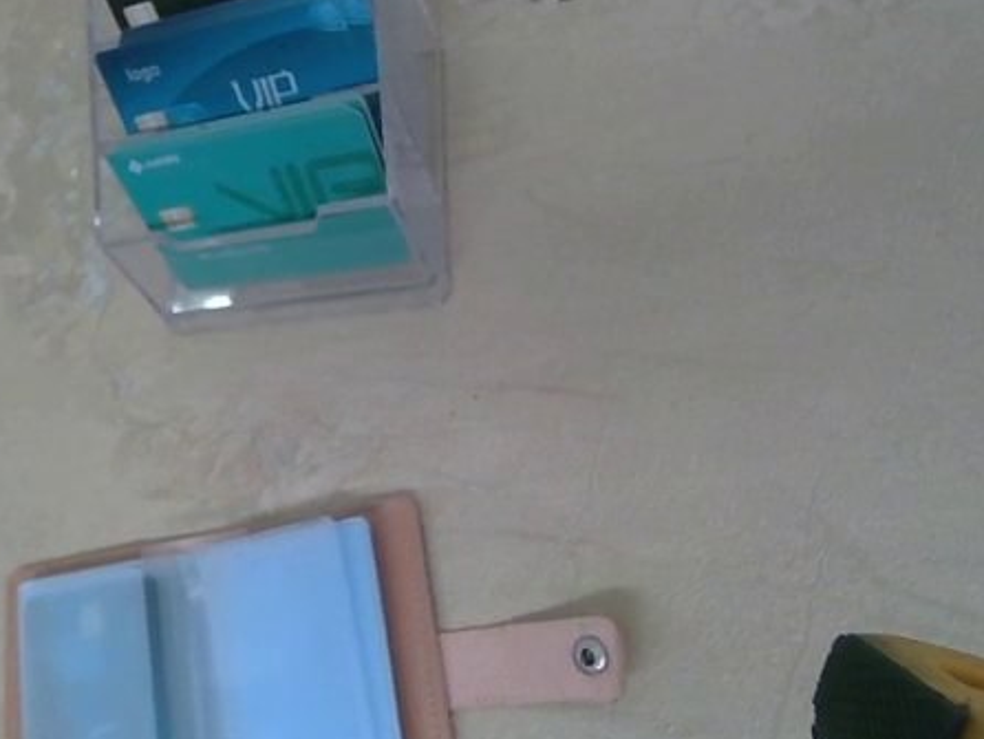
Q1. the blue credit card at 287,45 how wide
[A] 4.8 centimeters
[B] 1.5 centimeters
[C] 2.2 centimeters
[D] 3.3 centimeters
A1. D

Q2. Say how far the wallet at 234,698 is from the blue credit card at 287,45.
[A] 20.1 centimeters
[B] 9.1 centimeters
[C] 4.2 centimeters
[D] 44.1 centimeters
A2. A

Q3. From where this photo was taken, how far away is the wallet at 234,698?
[A] 27.0 centimeters
[B] 44.1 centimeters
A3. A

Q4. Please report the distance between the lens and the blue credit card at 287,45.
[A] 86.6 centimeters
[B] 14.2 centimeters
[C] 47.4 centimeters
[D] 26.0 centimeters
A4. D

